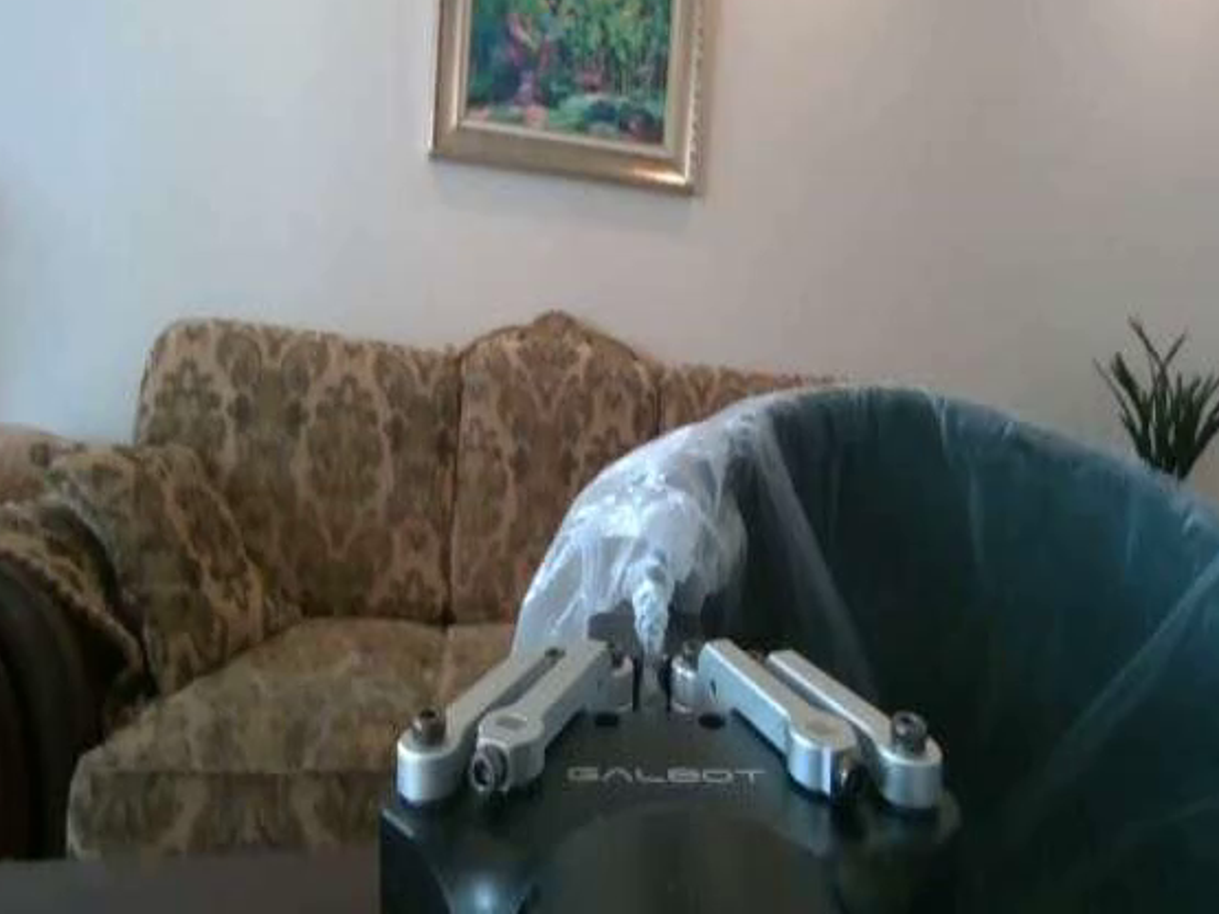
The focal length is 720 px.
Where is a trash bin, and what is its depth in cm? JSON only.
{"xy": [993, 609], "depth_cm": 26.3}
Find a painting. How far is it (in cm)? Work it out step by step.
Pixel: (565, 27)
Edge pixels: (440, 18), (707, 34)
Apparent span = sqrt((707 - 440)^2 + (34 - 18)^2) = 267 px
Actual span: about 81.4 cm
Distance = focal length * actual span / apparent span = 720 * 81.4 / 267 = 219.5 cm
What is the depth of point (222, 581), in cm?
139.4
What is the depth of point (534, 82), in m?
2.153
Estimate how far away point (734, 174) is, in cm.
227.5
